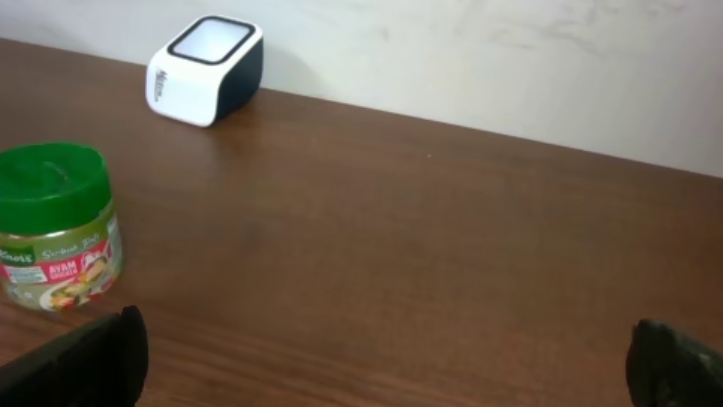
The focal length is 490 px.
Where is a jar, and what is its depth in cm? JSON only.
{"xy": [41, 183], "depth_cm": 26.7}
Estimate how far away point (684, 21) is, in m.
0.534
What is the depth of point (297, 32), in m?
0.609
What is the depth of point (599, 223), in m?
0.474
